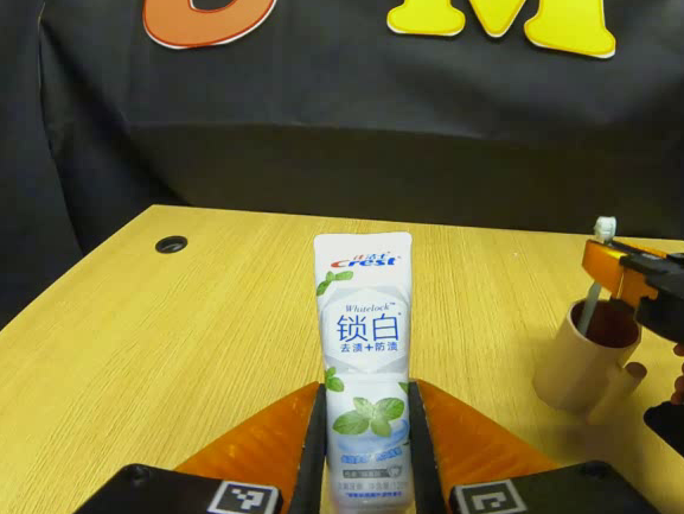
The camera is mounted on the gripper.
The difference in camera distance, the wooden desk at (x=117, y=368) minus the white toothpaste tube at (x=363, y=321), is 0.18 metres.
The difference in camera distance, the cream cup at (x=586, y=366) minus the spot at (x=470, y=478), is 0.16 metres.
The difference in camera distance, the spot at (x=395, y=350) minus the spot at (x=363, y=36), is -0.31 metres.
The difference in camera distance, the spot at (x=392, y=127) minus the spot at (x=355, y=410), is 0.39 metres.
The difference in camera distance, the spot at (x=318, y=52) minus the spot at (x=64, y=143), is -0.10 metres.
